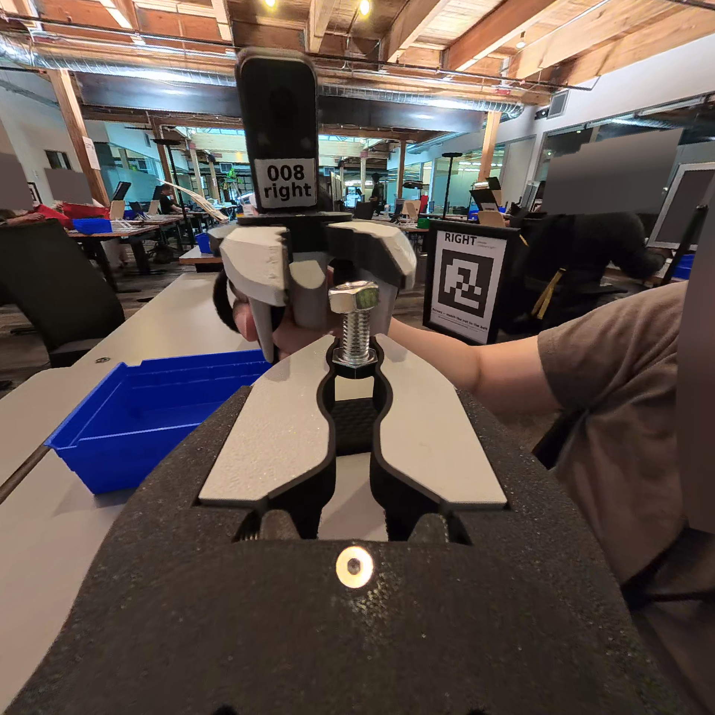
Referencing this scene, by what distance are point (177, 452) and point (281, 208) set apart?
18.9 centimetres

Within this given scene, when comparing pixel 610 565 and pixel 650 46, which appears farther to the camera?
pixel 650 46

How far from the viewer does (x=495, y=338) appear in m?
0.762

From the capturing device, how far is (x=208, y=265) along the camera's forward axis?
1.857m

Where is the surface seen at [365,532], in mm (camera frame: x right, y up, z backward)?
(10, -212, -364)

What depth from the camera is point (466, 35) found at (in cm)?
451.6

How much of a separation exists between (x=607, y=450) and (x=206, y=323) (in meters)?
1.109

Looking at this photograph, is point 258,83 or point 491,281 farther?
point 491,281

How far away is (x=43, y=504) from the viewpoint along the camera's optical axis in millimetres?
391

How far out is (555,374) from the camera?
13.54 inches

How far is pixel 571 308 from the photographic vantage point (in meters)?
1.540

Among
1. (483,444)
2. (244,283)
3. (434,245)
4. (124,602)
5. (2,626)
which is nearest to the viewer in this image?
(124,602)

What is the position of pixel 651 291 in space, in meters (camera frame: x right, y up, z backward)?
(0.314, 0.070, -0.321)

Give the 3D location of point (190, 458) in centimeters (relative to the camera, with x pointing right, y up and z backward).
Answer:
(-4.0, -2.4, -7.1)

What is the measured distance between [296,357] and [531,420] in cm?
187.8

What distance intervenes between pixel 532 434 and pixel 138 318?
6.103ft

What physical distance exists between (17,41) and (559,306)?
22.739ft

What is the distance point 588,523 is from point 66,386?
3.093ft

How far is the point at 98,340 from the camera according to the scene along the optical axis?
41.85 inches

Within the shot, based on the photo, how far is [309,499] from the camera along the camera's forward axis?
0.070m

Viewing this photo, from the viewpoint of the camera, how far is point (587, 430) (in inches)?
13.92

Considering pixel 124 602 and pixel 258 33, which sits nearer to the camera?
pixel 124 602

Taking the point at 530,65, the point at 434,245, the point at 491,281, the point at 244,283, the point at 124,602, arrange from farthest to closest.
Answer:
the point at 530,65, the point at 434,245, the point at 491,281, the point at 244,283, the point at 124,602
